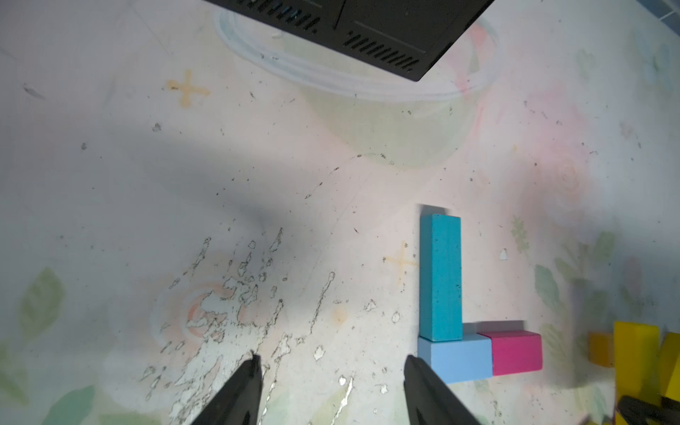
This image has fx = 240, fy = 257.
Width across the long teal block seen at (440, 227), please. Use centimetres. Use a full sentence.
The width across the long teal block seen at (440, 227) works out to 3.2 cm.
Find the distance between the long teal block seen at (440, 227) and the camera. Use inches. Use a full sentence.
Measured from the camera, the long teal block seen at (440, 227) is 7.2 in away.
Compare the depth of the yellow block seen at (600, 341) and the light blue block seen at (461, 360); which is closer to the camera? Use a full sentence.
In this photo, of the yellow block seen at (600, 341) and the light blue block seen at (461, 360), the one closer to the camera is the light blue block.
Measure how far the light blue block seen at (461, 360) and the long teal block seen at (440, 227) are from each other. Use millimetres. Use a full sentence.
In the real scene, the light blue block seen at (461, 360) and the long teal block seen at (440, 227) are separated by 93 mm, point to point.
